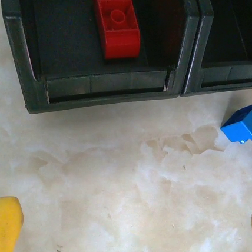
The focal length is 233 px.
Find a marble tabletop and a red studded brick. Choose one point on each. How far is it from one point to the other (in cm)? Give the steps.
Marble tabletop: pixel (126, 176), depth ~ 19.7 cm
Red studded brick: pixel (117, 25), depth ~ 20.0 cm
Offset in the image plane ~ 13.0 cm
Depth offset = 20.0 - 19.7 = 0.3 cm
Distance = sqrt(offset in the image plane**2 + depth offset**2) = sqrt(13.0**2 + 0.3**2) = 13.0 cm
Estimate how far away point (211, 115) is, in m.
0.234
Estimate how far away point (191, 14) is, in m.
0.154
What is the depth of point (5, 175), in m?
0.173
